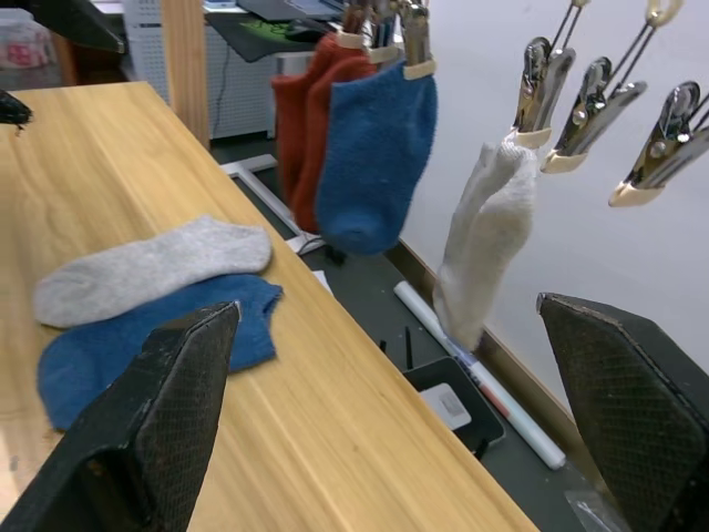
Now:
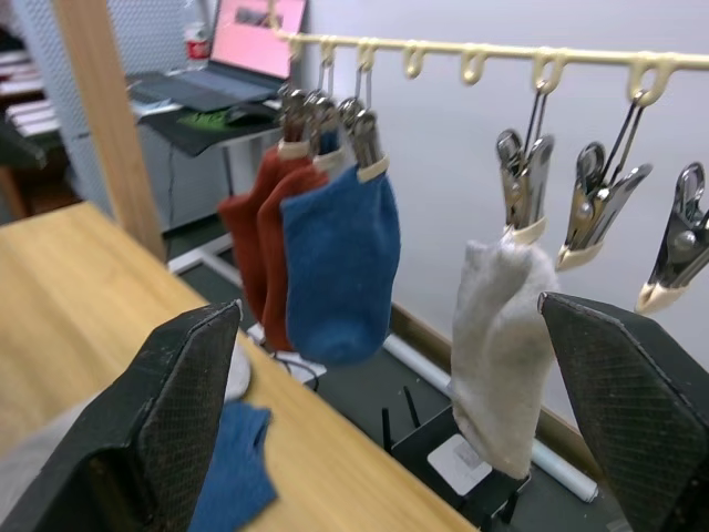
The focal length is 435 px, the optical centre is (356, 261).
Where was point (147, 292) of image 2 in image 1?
[190, 171]
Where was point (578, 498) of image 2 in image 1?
[545, 464]
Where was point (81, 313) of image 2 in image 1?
[128, 175]
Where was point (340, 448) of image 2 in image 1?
[338, 332]
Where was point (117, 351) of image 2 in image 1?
[157, 215]
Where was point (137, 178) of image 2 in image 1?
[196, 66]
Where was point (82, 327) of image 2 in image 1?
[128, 187]
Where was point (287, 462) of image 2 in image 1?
[289, 332]
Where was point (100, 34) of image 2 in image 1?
out of view
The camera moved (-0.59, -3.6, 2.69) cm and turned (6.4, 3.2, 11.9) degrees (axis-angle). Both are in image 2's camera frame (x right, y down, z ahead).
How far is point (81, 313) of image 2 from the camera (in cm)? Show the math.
Match in image 1: (128, 175)
Lens distortion: small
Corrected for the turn = (128, 175) rotated by (-6.4, -3.2, -11.9) degrees = (90, 274)
Parallax in y = 274 - 313 = -39 px
Pixels from centre = 274 - 261 = 13 px
Depth = (focal length * move down - pixels from centre * move ahead) / parallax = (435 * (-3.6) - 13 * 2.69) / (-39) = (-1566 - 34.97) / (-39) = -1600.97 / (-39) = 41.1 cm
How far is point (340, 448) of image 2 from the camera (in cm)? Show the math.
Match in image 1: (338, 332)
Lens distortion: small
Corrected for the turn = (338, 332) rotated by (-6.4, -3.2, -11.9) degrees = (334, 388)
Parallax in y = 388 - 448 = -60 px
Pixels from centre = 388 - 261 = 127 px
Depth = (focal length * move down - pixels from centre * move ahead) / parallax = (435 * (-3.6) - 127 * 2.69) / (-60) = (-1566 - 341.63) / (-60) = -1907.63 / (-60) = 31.8 cm
